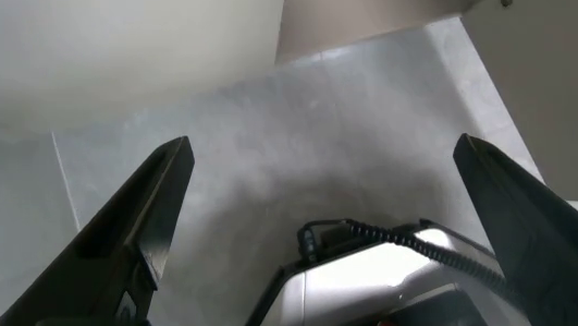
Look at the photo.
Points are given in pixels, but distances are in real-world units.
Point (434,111) and point (339,73) sit about 0.229 meters from each other.
Point (118,65) and point (216,134) sit about 0.307 meters from each other.
Point (70,168) and point (307,173) sit about 0.461 meters from each other.
Point (70,168) has a depth from the camera of 0.689 meters.
The photo places point (339,73) at a depth of 0.754 meters.
